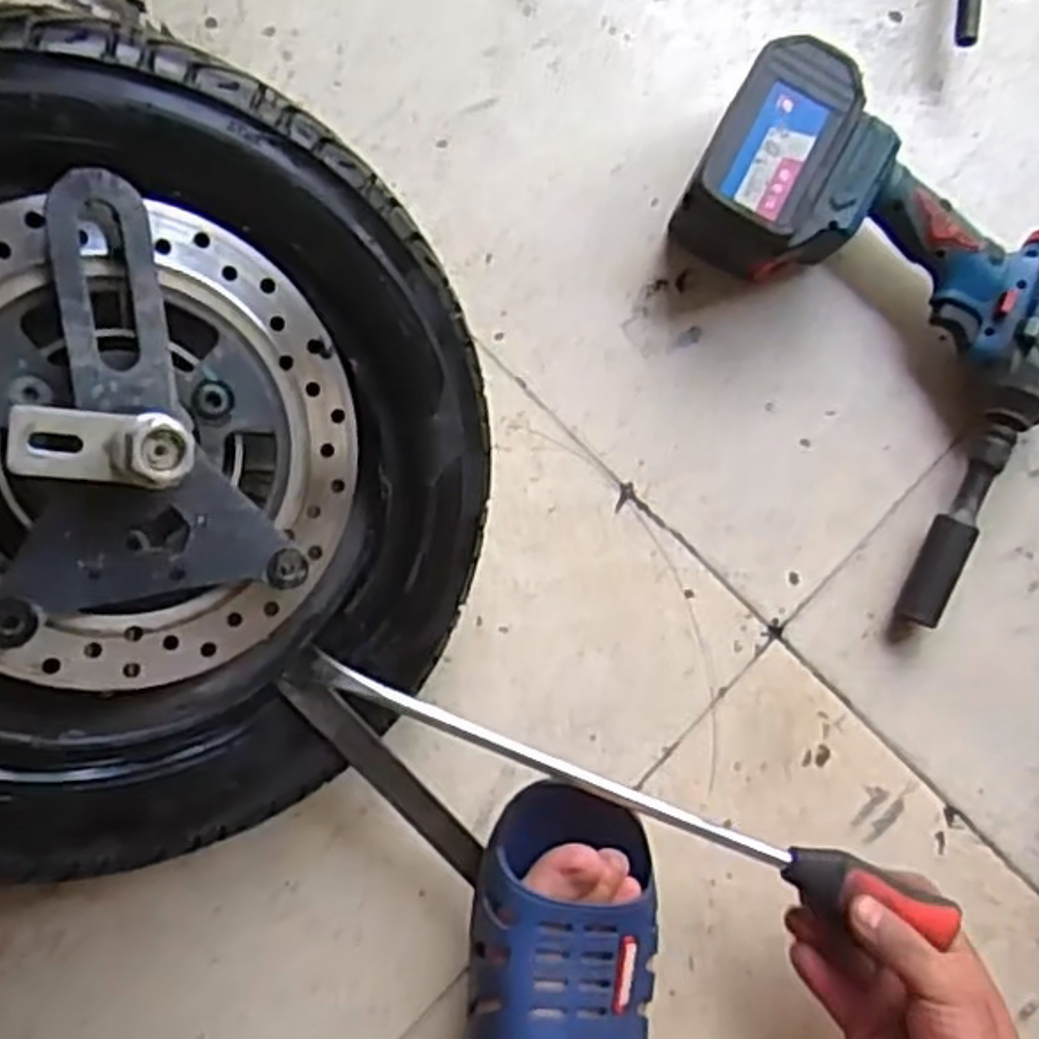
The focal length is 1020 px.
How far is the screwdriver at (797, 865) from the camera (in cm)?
52.5
